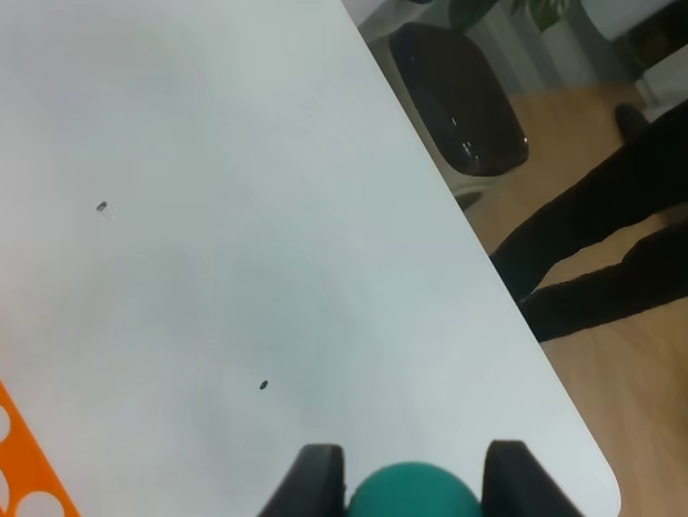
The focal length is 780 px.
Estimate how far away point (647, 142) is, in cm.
149.2
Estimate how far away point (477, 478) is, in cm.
53.8
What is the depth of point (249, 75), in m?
0.539
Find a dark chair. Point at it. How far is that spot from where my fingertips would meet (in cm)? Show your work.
Where the fingertips would meet: at (412, 499), depth ≈ 12.4 cm
Dark chair: at (461, 103), depth ≈ 143.1 cm
Forward = object depth - fingertip depth = 143.1 - 12.4 = 130.7 cm
Right of the fingertips ≈ 12.6 cm
Down from the fingertips ≈ -40.5 cm
Straight-line distance = sqrt(forward^2 + right^2 + down^2) = sqrt(130.7^2 + 12.6^2 + (-40.5)^2) = 137.4 cm
